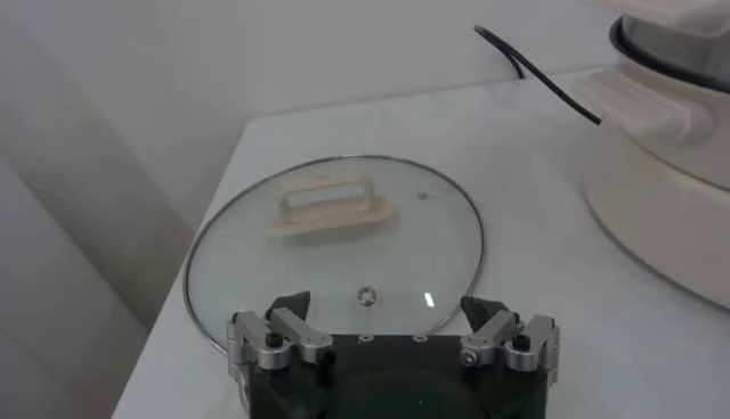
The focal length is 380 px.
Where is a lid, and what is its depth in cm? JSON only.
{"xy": [356, 230], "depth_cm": 36.4}
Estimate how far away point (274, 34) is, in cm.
54.4
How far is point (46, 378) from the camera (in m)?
0.51
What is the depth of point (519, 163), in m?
0.43
